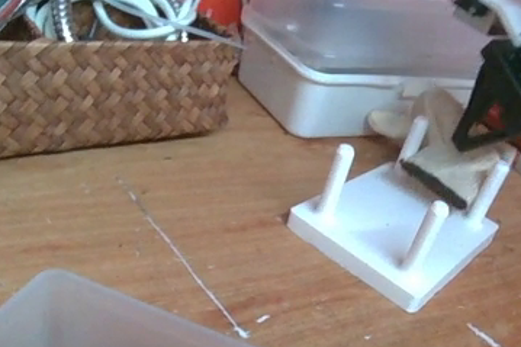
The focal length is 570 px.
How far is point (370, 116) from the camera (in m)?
0.586
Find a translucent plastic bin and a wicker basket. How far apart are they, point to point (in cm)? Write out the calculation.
Translucent plastic bin: pixel (68, 337), depth ≈ 24.8 cm
Wicker basket: pixel (2, 99), depth ≈ 36.8 cm
Offset across the image ≈ 16.8 cm
Depth offset = 36.8 - 24.8 = 12.0 cm
Total distance = √(offset across the image² + depth offset²) = √(16.8² + 12.0²) = 20.6 cm
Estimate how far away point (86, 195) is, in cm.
39.7
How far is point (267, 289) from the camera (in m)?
0.374
